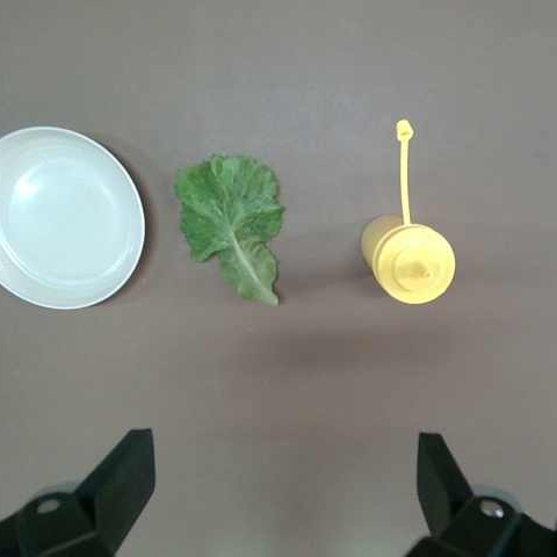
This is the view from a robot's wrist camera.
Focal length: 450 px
From the cream plate at (53, 216) to the yellow squeeze bottle at (410, 261) it is 41.1 cm.
The lettuce leaf at (232, 224) has a width of 11.3 cm.
The camera sees the yellow squeeze bottle at (410, 261) at a depth of 34.4 cm.
Seen from the camera, the cream plate at (53, 216) lies at a depth of 50.9 cm.
The lettuce leaf at (232, 224) lies at roughly 49.6 cm from the camera.
